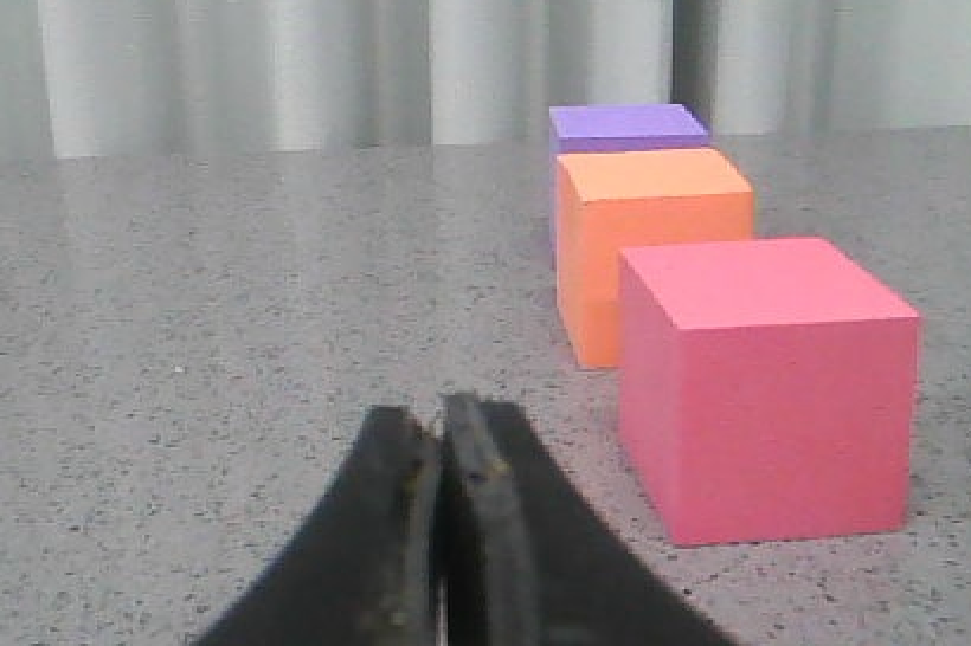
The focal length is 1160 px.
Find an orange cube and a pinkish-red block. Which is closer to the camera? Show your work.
Orange cube: pixel (621, 199), depth ≈ 38.2 cm
Pinkish-red block: pixel (770, 358), depth ≈ 28.2 cm
Compare the depths: 28.2 < 38.2
Answer: pinkish-red block
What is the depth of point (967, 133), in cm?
69.3
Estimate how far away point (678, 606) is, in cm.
7.7
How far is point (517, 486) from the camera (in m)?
0.094
